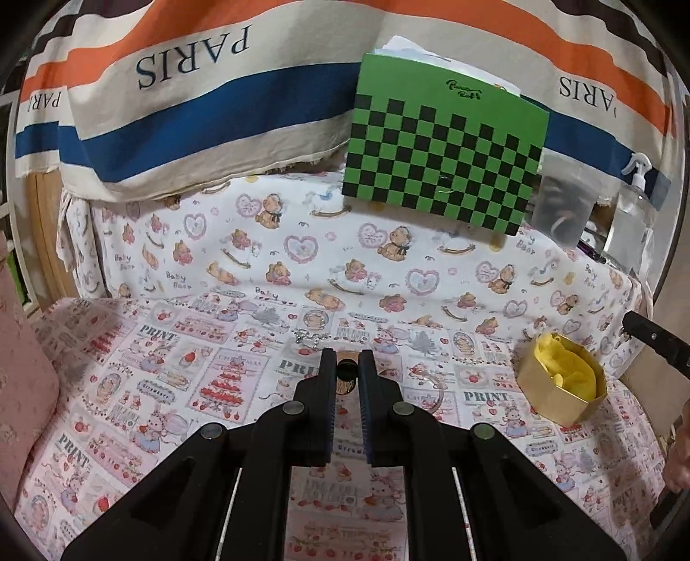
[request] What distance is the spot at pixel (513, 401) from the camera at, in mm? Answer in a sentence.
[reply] The spot at pixel (513, 401) is at a depth of 211 millimeters.
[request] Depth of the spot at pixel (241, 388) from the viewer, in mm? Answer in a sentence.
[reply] Seen from the camera, the spot at pixel (241, 388) lies at a depth of 193 millimeters.
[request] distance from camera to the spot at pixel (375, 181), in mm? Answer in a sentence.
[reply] In camera coordinates, the spot at pixel (375, 181) has a depth of 209 millimeters.
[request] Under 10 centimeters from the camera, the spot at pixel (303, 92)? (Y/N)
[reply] N
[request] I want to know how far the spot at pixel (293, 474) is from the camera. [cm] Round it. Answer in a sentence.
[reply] The estimated depth of the spot at pixel (293, 474) from the camera is 14 centimeters.
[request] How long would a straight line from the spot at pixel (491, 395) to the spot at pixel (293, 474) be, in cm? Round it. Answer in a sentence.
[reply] The spot at pixel (491, 395) and the spot at pixel (293, 474) sit about 20 centimeters from each other.
